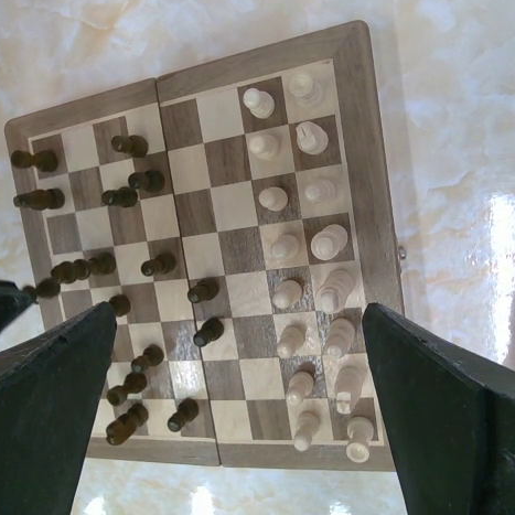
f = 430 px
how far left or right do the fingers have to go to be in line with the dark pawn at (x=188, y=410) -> 42 mm to the left
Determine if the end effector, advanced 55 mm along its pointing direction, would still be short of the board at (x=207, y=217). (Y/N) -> Y
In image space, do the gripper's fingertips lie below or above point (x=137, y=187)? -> below
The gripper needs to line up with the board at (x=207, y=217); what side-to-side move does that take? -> 25 mm to the left
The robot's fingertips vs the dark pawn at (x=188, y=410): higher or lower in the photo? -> higher
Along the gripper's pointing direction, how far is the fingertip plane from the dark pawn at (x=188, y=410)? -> roughly 35 mm
